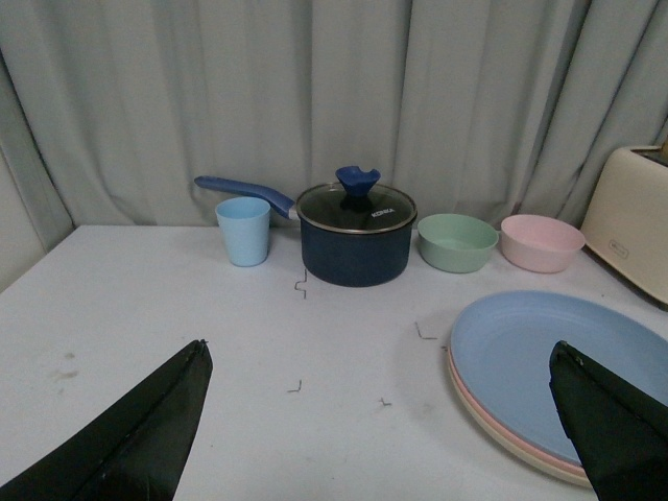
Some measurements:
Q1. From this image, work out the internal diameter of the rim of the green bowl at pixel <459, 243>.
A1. 11.0 centimeters

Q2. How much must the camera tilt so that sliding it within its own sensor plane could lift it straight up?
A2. 29 deg

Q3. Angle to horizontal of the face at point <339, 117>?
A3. 82 deg

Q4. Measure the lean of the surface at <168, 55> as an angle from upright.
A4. 6 deg

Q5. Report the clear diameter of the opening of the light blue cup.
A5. 6.6 centimeters

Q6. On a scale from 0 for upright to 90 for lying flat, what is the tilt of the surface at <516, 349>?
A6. 85 deg

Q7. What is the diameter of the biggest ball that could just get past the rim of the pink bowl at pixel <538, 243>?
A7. 11.3 centimeters

